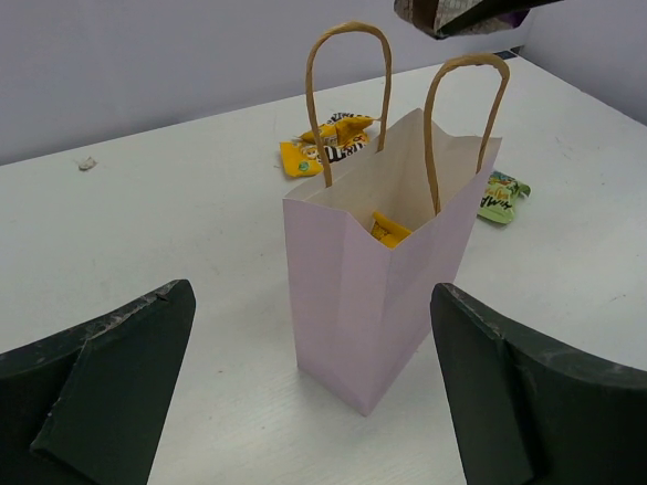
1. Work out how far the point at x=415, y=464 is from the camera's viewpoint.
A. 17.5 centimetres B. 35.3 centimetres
B.
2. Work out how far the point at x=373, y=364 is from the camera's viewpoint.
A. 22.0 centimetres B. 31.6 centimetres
B.
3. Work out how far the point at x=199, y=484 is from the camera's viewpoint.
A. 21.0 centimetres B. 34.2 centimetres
B.
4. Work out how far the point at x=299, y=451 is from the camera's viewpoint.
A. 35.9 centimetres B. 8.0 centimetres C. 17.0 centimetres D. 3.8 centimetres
A.
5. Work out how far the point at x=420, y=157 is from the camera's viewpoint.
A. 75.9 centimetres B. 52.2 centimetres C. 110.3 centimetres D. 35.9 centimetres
D.
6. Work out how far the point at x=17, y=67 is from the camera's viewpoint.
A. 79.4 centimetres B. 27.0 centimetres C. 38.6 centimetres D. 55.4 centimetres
D.
